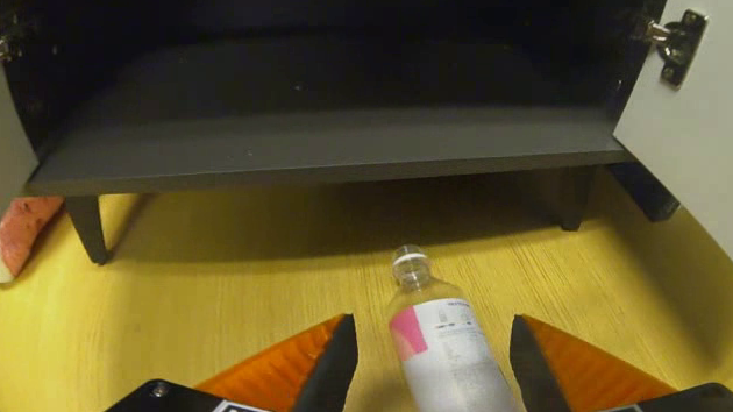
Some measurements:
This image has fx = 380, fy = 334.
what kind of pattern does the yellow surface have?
it has a streaky wood grain pattern.
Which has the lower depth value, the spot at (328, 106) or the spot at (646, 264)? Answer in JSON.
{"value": "spot at (328, 106)"}
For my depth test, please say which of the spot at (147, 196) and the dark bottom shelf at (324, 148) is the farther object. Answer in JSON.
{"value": "spot at (147, 196)"}
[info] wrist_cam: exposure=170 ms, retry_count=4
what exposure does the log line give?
the log gives an exposure of 170 ms.
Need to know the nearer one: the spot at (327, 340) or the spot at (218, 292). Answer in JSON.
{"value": "spot at (327, 340)"}
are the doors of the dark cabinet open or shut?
the cabinet doors are open.
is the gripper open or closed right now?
it's open
